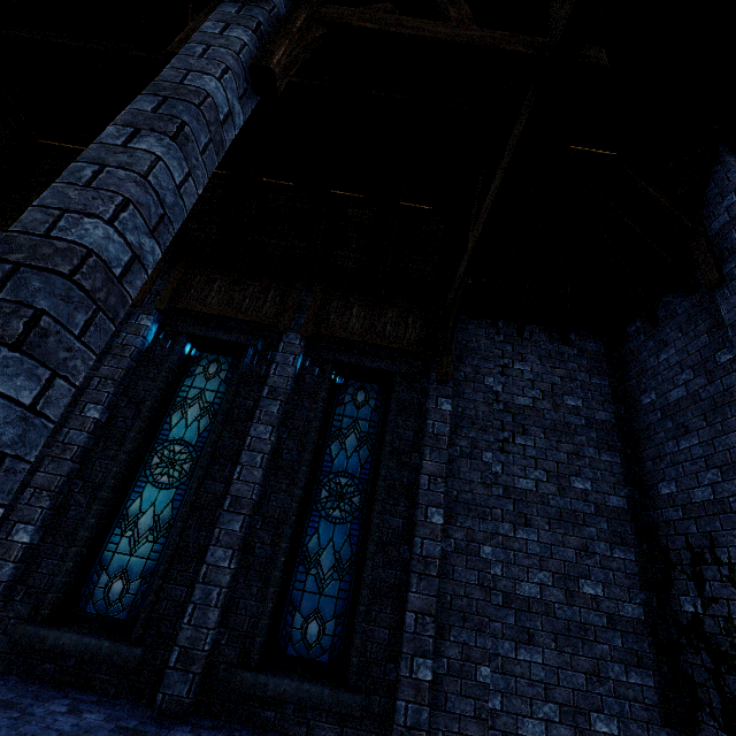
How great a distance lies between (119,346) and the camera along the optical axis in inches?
272

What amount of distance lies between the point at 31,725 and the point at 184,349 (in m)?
5.39

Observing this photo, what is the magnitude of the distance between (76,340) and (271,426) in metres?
4.60

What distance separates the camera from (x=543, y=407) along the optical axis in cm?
693

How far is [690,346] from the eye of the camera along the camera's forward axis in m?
5.76

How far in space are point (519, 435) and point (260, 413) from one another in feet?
15.2

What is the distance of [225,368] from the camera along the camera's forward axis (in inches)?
291

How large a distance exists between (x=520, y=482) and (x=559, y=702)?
2.84 meters

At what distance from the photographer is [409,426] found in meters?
6.81

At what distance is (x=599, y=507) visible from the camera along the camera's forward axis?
612 cm

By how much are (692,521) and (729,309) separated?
2955 millimetres

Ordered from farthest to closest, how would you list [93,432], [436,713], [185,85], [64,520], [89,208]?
[93,432], [64,520], [436,713], [185,85], [89,208]

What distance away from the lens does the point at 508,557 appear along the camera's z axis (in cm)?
568

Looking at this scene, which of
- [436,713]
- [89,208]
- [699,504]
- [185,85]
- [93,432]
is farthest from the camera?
[93,432]

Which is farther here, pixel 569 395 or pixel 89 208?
pixel 569 395

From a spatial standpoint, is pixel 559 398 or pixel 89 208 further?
pixel 559 398

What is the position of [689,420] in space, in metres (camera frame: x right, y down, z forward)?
(4.83, 0.79, 5.54)

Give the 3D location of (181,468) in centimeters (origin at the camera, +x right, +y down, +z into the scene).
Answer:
(-326, 176, 643)

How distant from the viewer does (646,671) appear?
5105 millimetres

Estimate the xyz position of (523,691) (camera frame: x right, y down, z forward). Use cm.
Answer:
(208, 432, 491)

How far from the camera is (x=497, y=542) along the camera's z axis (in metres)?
5.77

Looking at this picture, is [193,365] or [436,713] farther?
[193,365]

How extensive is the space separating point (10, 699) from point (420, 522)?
17.5ft
